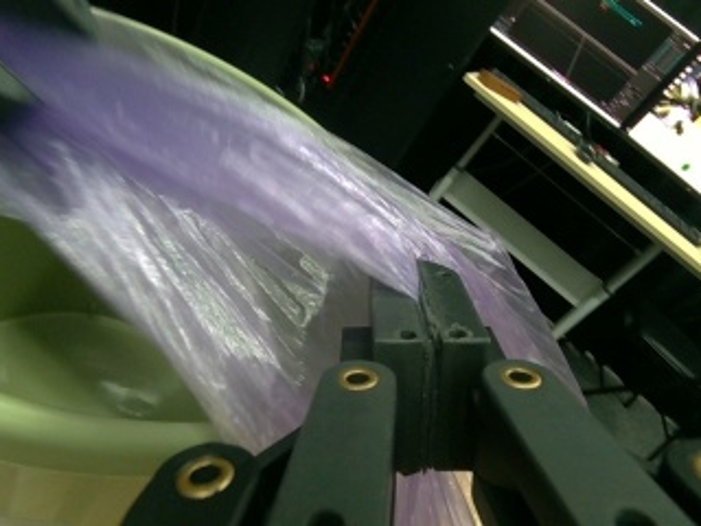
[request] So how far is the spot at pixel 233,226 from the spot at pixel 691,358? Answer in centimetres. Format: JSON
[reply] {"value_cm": 197.7}
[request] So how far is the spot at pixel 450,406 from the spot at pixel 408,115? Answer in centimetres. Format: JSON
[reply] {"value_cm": 175.1}
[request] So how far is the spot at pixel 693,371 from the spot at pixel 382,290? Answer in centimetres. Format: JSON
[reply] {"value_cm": 190.0}
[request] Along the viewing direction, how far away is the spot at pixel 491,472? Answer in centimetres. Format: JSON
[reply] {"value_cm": 6.6}
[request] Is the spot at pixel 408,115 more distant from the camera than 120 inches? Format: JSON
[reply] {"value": false}
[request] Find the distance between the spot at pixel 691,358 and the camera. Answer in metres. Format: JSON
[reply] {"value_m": 1.630}
